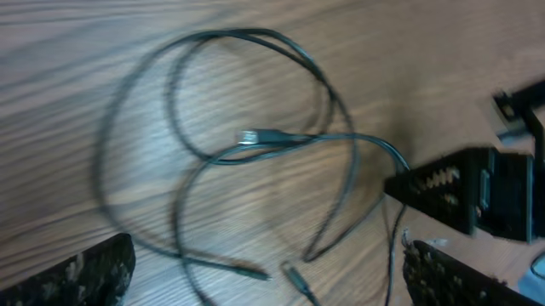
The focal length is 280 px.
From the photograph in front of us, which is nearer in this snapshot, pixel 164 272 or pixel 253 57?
pixel 164 272

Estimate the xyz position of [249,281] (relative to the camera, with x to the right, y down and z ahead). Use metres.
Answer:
(-0.022, 0.121, 0.259)

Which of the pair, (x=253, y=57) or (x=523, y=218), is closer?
(x=523, y=218)

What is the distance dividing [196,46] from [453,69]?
14.67 inches

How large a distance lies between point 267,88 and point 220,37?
60mm

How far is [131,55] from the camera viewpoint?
20.4cm

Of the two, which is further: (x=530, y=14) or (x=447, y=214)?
(x=530, y=14)

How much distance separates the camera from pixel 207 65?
23.1 centimetres

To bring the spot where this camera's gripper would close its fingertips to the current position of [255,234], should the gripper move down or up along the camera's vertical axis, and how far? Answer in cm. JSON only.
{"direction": "down", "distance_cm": 4.2}

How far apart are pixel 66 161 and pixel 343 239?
0.270m

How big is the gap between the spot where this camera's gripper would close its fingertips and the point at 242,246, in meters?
0.169

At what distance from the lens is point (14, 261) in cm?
17.7

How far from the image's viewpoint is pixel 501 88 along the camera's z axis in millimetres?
474

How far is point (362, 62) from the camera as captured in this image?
314 mm

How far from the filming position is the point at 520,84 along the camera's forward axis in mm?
507

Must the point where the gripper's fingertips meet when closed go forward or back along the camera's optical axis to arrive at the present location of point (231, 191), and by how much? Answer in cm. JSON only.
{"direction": "forward", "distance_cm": 15.1}

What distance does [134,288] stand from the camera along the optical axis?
0.212 metres

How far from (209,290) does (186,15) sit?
0.760 ft

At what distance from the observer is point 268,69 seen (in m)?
0.258

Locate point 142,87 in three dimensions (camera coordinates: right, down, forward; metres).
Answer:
(-0.099, -0.050, 0.209)

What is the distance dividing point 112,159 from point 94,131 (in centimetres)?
2.3

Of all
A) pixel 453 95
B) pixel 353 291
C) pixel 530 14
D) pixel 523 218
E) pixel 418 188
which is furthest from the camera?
pixel 530 14

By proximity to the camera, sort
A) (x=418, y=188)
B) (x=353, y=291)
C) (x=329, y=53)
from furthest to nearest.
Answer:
(x=353, y=291) > (x=329, y=53) > (x=418, y=188)

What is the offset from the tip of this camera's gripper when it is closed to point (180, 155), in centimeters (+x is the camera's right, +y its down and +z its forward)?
(-7.4, -3.2, 12.8)

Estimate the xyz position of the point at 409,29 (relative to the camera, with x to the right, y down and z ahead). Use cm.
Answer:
(17.3, -15.9, 35.0)

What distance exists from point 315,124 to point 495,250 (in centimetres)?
45.2

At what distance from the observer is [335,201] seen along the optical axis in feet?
0.997
